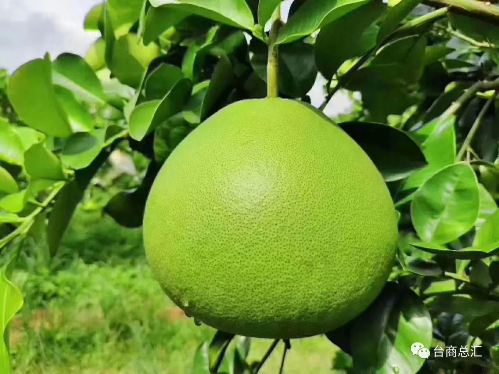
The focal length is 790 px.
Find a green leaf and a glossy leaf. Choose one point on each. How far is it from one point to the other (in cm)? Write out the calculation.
Green leaf: at (69, 202), depth ≈ 61.9 cm
Glossy leaf: at (391, 78), depth ≈ 62.0 cm
Offset across the image ≈ 26.9 cm
Depth offset = 62.0 - 61.9 = 0.1 cm
Distance = √(offset across the image² + depth offset²) = √(26.9² + 0.1²) = 26.9 cm
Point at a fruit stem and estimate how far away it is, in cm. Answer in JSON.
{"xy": [274, 56], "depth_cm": 51.9}
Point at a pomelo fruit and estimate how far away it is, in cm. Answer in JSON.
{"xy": [269, 222], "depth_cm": 46.5}
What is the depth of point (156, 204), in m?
0.50
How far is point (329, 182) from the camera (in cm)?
47.6
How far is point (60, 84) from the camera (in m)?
0.64
